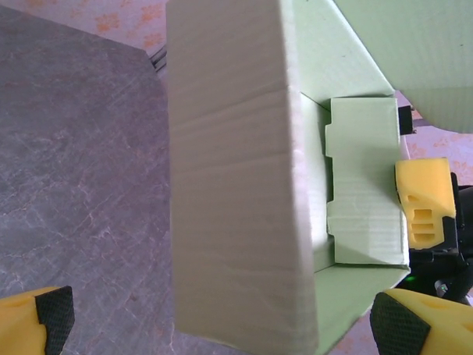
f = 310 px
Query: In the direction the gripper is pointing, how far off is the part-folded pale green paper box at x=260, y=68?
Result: Roughly 0.6 centimeters ahead of the tips.
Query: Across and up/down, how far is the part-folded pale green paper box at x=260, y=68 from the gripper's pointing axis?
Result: Move 0.8 centimeters right and 6.6 centimeters up.
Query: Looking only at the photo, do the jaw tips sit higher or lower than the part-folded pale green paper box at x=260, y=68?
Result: In the photo, the jaw tips appear lower than the part-folded pale green paper box at x=260, y=68.
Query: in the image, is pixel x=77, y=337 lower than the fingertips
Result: Yes.
